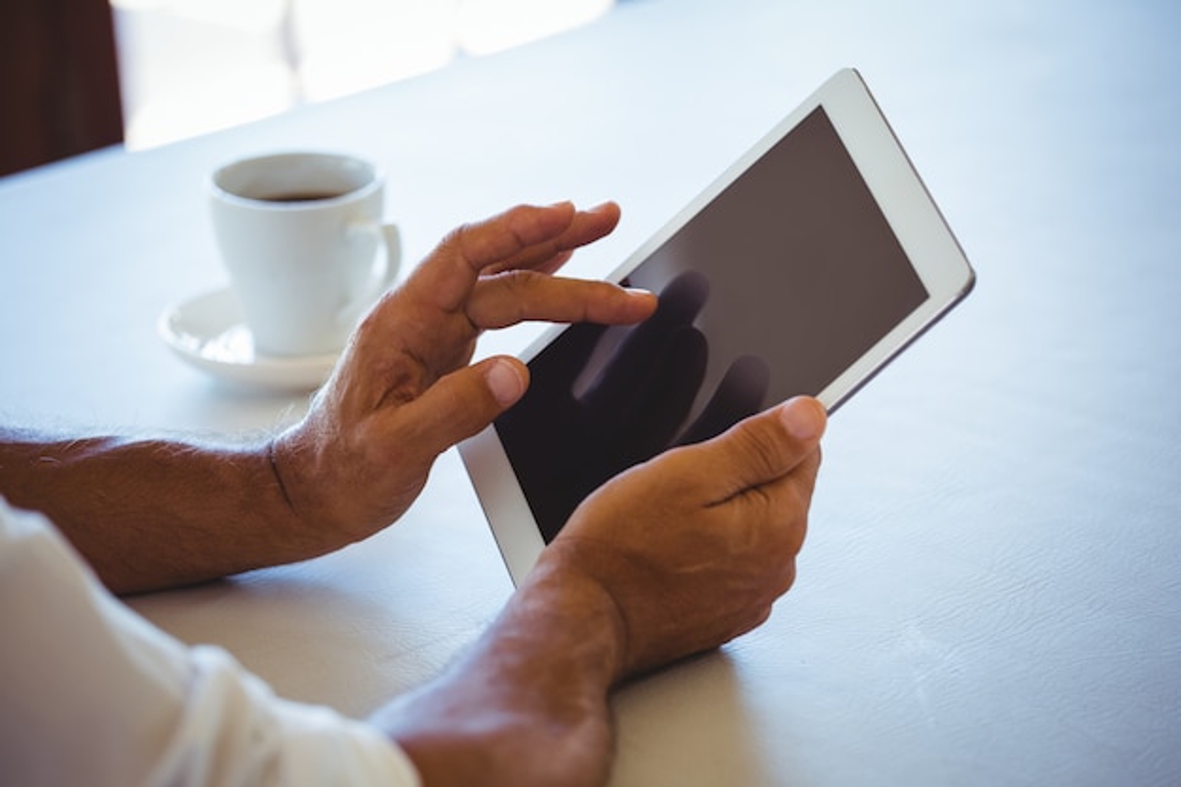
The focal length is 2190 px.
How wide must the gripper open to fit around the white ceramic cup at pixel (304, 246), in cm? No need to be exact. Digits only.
8
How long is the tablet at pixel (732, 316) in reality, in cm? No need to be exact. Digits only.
21
